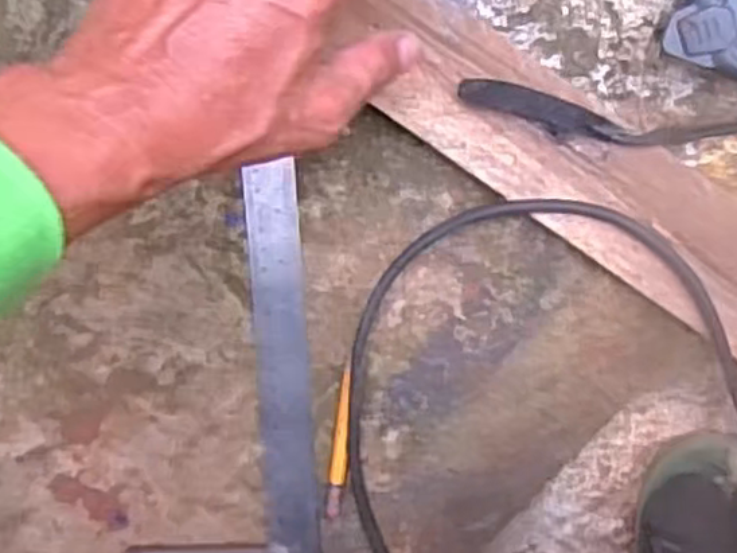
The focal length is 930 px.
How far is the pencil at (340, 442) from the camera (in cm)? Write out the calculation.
Opposite edges: (347, 367), (333, 518)
Physical size across the line of sight ≈ 7.6 cm
Size in pixels = sqrt((347 - 333)^2 + (518 - 367)^2) = 152 px
Depth = focal length * physical size / size in pixels = 930 * 7.6 / 152 = 46.5 cm
